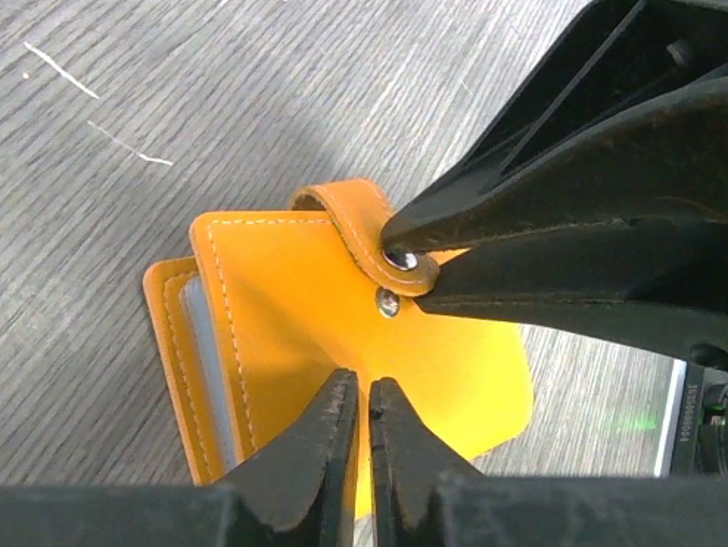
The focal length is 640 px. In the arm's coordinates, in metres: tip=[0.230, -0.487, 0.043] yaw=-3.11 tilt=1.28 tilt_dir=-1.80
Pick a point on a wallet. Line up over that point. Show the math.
Wallet: at (286, 305)
Spot straight below the gripper: (360, 387)
Offset right in the image ≈ -0.019 m
Offset up in the image ≈ 0.017 m
Image right, in the arm's axes = (cos(yaw), sin(yaw)) = (cos(-3.11), sin(-3.11)) = (-1.000, -0.032)
Image up, in the arm's axes = (-sin(yaw), cos(yaw)) = (0.032, -1.000)
Move = offset right × image right + offset up × image up = -0.019 × (-1.000, -0.032) + 0.017 × (0.032, -1.000) = (0.020, -0.016) m
Goal = tip + move = (0.230, -0.487) + (0.020, -0.016) = (0.250, -0.503) m
Length of the move = √(0.020² + (-0.016)²) = 0.026 m
Already lined up (within 0.02 m)? 0.026 ≥ 0.02, so no
